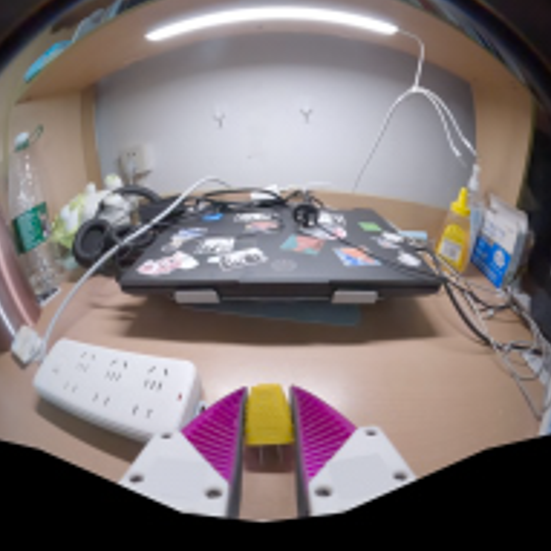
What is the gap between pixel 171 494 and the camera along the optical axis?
5.0cm

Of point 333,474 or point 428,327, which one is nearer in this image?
point 333,474

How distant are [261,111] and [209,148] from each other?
169 millimetres

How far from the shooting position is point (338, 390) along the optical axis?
196 mm

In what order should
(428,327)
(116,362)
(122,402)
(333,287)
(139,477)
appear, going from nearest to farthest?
(139,477) → (122,402) → (116,362) → (333,287) → (428,327)

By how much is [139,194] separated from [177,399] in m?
0.460

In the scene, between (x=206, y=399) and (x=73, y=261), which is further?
(x=73, y=261)

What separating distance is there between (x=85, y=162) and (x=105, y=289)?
438 millimetres

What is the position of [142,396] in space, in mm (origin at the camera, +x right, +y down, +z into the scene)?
(-98, 89, 153)

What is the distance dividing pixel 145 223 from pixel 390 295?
40.9 cm

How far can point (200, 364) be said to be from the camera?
22.0 cm

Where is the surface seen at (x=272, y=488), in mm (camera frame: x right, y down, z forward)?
(0, 142, 123)

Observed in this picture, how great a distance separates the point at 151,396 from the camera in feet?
0.504

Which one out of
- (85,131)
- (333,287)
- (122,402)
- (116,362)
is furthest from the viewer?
(85,131)

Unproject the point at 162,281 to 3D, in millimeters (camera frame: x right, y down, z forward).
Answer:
(-111, 4, 234)

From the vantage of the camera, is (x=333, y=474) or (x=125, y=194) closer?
(x=333, y=474)

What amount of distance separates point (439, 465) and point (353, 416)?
0.313 feet

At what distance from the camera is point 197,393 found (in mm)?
177

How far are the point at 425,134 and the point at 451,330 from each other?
571 millimetres

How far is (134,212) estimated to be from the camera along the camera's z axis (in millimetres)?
499

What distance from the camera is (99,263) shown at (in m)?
0.276

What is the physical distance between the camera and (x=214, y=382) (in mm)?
203

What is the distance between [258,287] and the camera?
235 mm
